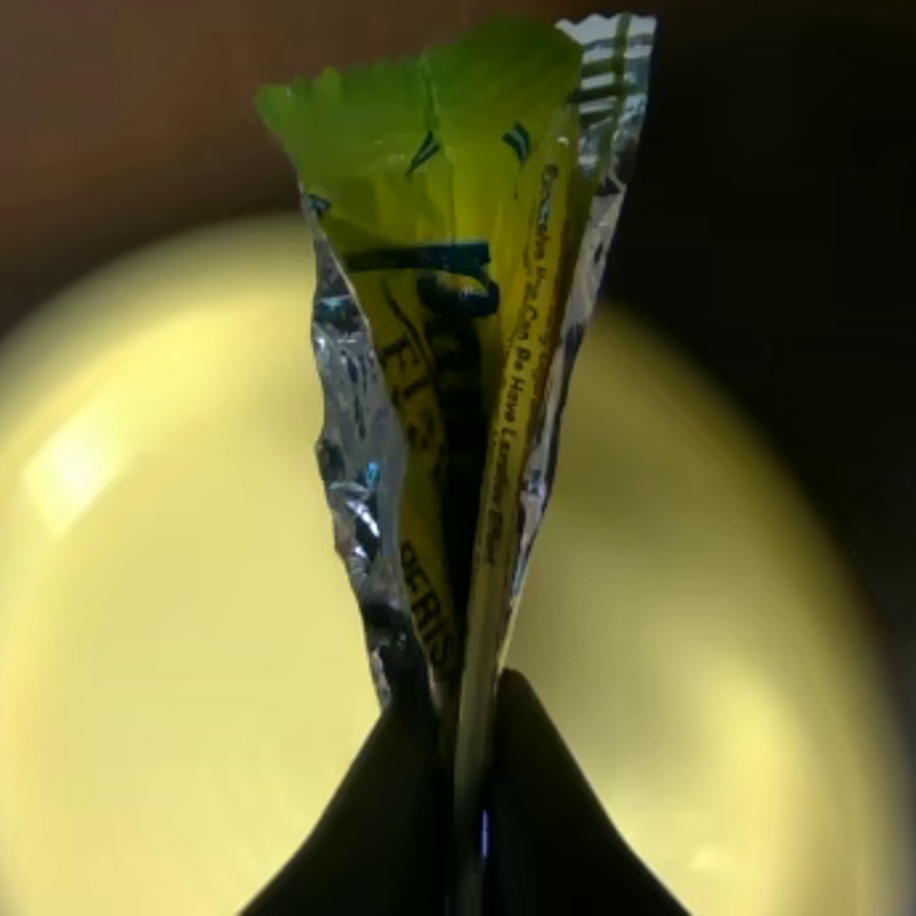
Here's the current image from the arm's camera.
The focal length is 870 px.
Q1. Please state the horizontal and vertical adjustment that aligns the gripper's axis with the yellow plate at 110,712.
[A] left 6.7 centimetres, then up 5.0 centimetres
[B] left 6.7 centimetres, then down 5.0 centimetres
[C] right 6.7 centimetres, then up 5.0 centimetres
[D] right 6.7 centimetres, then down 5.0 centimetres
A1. [B] left 6.7 centimetres, then down 5.0 centimetres

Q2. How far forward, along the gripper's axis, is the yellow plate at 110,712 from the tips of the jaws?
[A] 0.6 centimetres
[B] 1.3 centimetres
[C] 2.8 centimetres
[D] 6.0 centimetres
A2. [D] 6.0 centimetres

